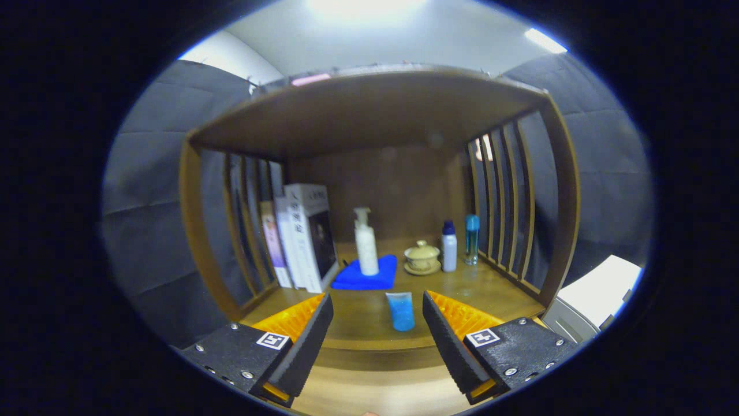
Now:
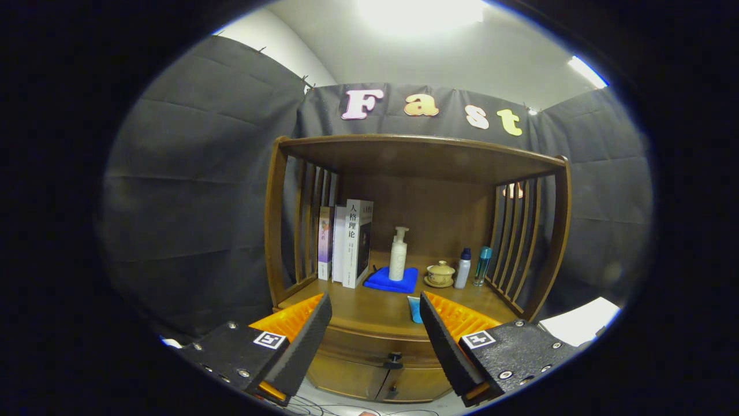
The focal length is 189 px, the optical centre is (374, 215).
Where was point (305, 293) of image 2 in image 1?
[268, 306]
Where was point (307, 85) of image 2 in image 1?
[252, 85]
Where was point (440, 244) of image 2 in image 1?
[416, 221]
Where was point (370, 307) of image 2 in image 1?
[343, 314]
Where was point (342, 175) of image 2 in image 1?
[285, 164]
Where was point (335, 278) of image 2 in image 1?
[298, 284]
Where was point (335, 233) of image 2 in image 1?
[283, 230]
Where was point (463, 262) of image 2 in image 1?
[447, 238]
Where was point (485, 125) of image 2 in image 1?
hidden
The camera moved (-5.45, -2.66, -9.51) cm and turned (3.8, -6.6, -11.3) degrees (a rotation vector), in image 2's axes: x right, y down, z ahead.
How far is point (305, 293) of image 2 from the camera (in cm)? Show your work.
Same point in image 1: (268, 306)
Lens distortion: too large to triangulate
Estimated depth: about 39.6 cm
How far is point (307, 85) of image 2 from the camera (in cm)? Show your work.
Same point in image 1: (252, 85)
Lens distortion: too large to triangulate
Estimated depth: about 105.7 cm
